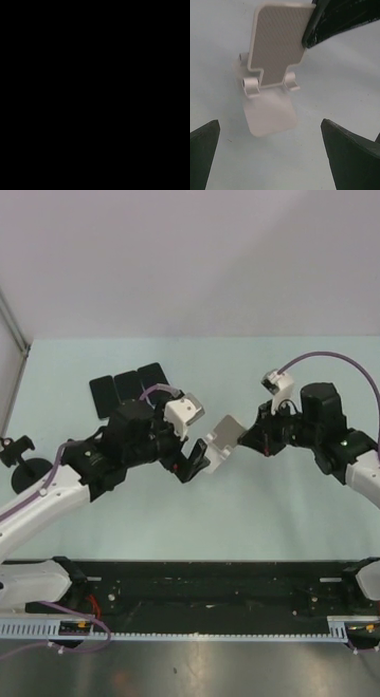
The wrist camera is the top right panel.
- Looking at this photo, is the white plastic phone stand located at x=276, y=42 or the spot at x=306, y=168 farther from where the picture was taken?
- the spot at x=306, y=168
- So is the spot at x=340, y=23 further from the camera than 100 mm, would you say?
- yes
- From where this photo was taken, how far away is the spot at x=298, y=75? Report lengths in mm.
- 383 mm
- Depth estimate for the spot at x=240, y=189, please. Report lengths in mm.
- 318 mm
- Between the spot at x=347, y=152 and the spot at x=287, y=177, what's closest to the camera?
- the spot at x=347, y=152
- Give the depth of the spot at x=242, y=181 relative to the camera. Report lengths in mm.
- 322 mm
